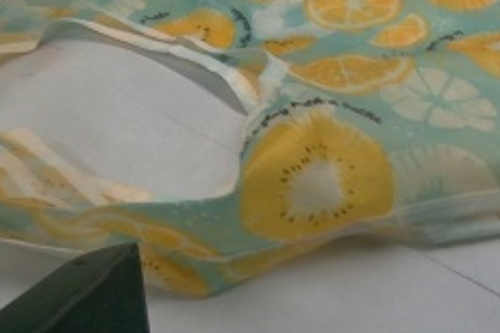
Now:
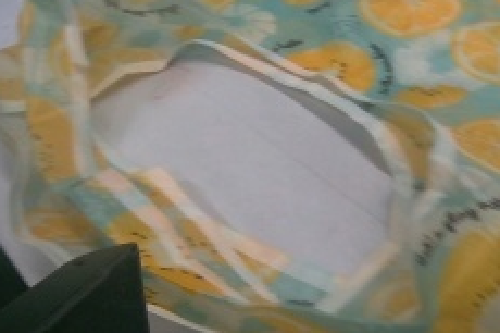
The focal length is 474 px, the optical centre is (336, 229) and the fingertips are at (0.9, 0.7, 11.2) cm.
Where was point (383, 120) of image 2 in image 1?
[237, 67]
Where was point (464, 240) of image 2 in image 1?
[272, 129]
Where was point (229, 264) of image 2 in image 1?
[88, 200]
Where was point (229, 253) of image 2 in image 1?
[91, 193]
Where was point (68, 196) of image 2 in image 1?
out of view
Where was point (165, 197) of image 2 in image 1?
[28, 151]
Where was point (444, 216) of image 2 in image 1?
[263, 118]
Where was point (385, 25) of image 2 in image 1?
out of view
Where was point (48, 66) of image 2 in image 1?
out of view
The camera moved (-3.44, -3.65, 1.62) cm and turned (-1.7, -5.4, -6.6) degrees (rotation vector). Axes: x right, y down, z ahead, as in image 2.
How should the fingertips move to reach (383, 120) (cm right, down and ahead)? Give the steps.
Same point in image 1: (237, 67)
Lens distortion: small
With the camera's turn undone = (237, 67) rotated by (1.7, 5.4, 6.6) degrees = (302, 46)
Parallax in x = 302 - 383 = -81 px
Pixels from centre = 302 - 336 = -34 px
Depth = (focal length * move right - pixels from centre * move ahead) / parallax = (474 * (-3.44) - (-34) * 1.62) / (-81) = (-1630.56 - (-55.08)) / (-81) = -1575.48 / (-81) = 19.5 cm
Right of the camera = (x - centre x) * depth / focal length = (383 - 336) * 19.5 / 474 = 1.9 cm
Down from the camera = (y - centre y) * depth / focal length = (120 - 229) * 19.5 / 474 = -4.5 cm
From the fingertips = (right, down, depth) - fingertips = (1.9, -4.5, 19.5) - (0.9, 0.7, 11.2) = (1.0, -5.2, 8.3) cm
Would closing now pinch that exact spot? no
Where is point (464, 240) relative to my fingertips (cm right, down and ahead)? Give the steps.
Same point in image 1: (272, 129)
Lens distortion: small
With the camera's turn undone = (272, 129) rotated by (1.7, 5.4, 6.6) degrees = (329, 111)
Parallax in x = 329 - 464 = -135 px
Pixels from centre = 329 - 336 = -7 px
Depth = (focal length * move right - pixels from centre * move ahead) / parallax = (474 * (-3.44) - (-7) * 1.62) / (-135) = (-1630.56 - (-11.34)) / (-135) = -1619.22 / (-135) = 12.0 cm
Right of the camera = (x - centre x) * depth / focal length = (464 - 336) * 12.0 / 474 = 3.2 cm
Down from the camera = (y - centre y) * depth / focal length = (240 - 229) * 12.0 / 474 = 0.3 cm
From the fingertips = (right, down, depth) - fingertips = (3.2, 0.3, 12.0) - (0.9, 0.7, 11.2) = (2.3, -0.4, 0.8) cm
Would closing now pinch that exact spot? maybe
